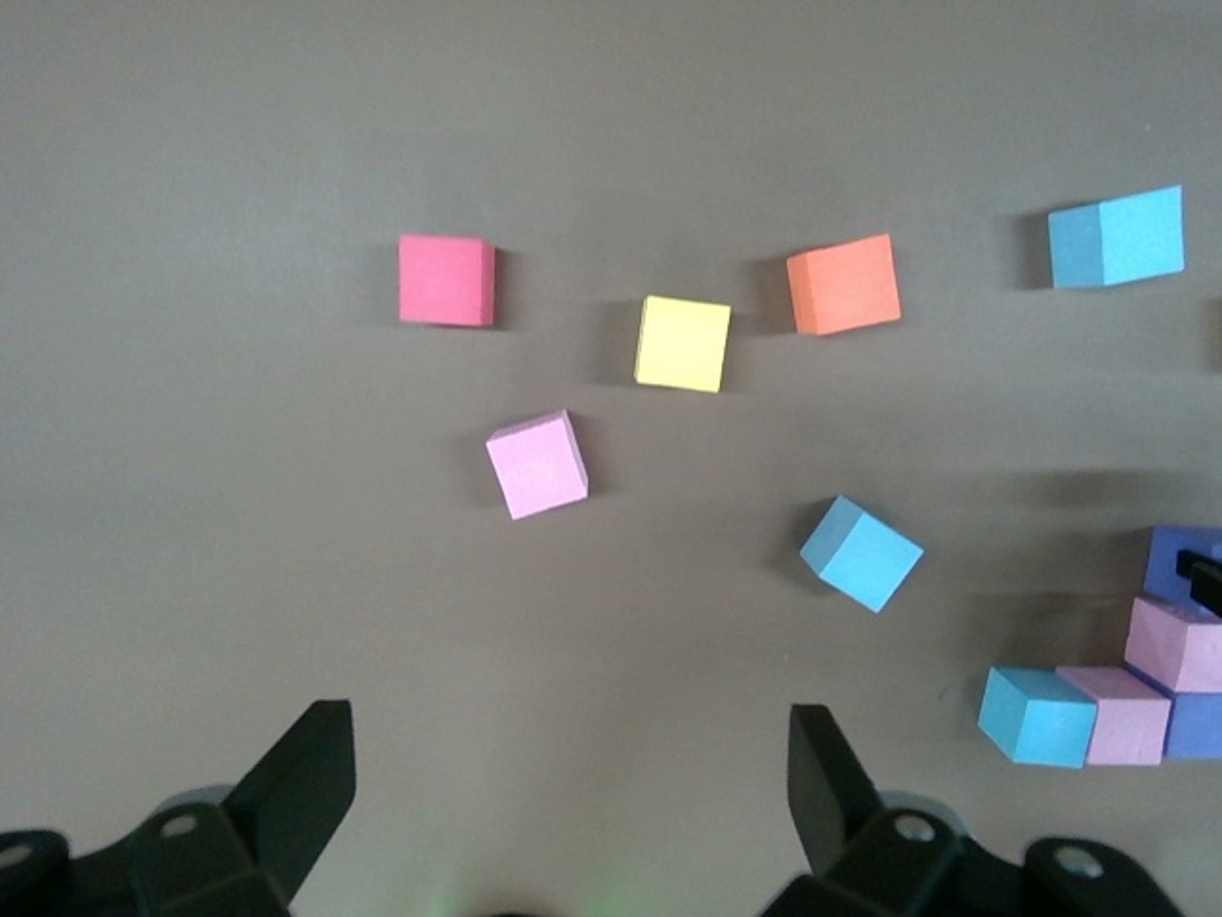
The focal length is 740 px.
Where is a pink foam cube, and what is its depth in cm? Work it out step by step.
Location: (447, 272)
Edge pixels: (400, 280), (493, 280)
Span in the image = 493 - 400 = 93 px
Physical span ~ 6.6 cm
Distance = focal length * physical span / span in the image = 740 * 6.6 / 93 = 52.5 cm
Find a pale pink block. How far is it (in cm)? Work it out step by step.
Location: (537, 457)
Edge pixels: (525, 422), (551, 508)
Span in the image = sqrt((551 - 525)**2 + (508 - 422)**2) = 90 px
Physical span ~ 6.8 cm
Distance = focal length * physical span / span in the image = 740 * 6.8 / 90 = 55.9 cm
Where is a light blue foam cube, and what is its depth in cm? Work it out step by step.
Location: (860, 554)
Edge pixels: (817, 525), (900, 584)
Span in the image = sqrt((900 - 817)**2 + (584 - 525)**2) = 102 px
Physical span ~ 7.9 cm
Distance = focal length * physical span / span in the image = 740 * 7.9 / 102 = 57.3 cm
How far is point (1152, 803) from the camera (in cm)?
69.9
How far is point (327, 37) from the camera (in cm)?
54.7
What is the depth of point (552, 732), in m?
0.665
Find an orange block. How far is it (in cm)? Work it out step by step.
Location: (842, 285)
Edge pixels: (836, 248), (852, 326)
Span in the image = sqrt((852 - 836)**2 + (326 - 248)**2) = 80 px
Physical span ~ 5.7 cm
Distance = focal length * physical span / span in the image = 740 * 5.7 / 80 = 52.7 cm
